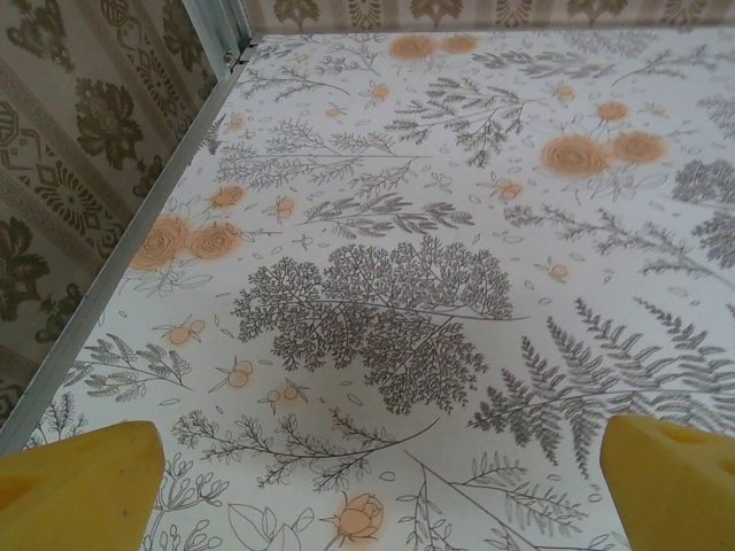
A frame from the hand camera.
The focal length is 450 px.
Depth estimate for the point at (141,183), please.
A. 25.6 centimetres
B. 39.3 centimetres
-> B
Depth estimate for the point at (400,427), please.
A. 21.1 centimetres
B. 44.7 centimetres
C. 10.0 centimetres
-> A
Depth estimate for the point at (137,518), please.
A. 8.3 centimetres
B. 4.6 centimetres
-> A
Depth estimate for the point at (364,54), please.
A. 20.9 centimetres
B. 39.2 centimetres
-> B
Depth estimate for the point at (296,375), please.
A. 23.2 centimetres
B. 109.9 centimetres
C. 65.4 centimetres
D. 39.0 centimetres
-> A
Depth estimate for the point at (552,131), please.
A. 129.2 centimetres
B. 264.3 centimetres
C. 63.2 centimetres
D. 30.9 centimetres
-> D
